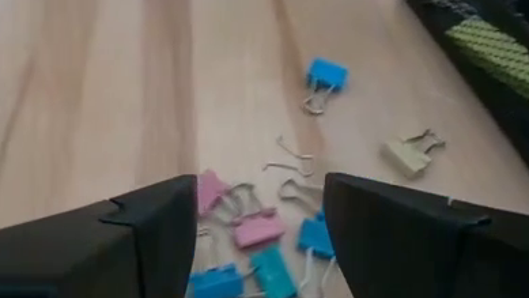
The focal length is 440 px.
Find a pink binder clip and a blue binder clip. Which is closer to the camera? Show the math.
Pink binder clip: pixel (260, 227), depth ≈ 14.7 cm
Blue binder clip: pixel (327, 74), depth ≈ 18.8 cm
Comparison: 14.7 < 18.8
Closer to the camera: pink binder clip
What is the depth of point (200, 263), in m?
0.140
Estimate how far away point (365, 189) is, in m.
0.089
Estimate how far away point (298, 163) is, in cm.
16.4
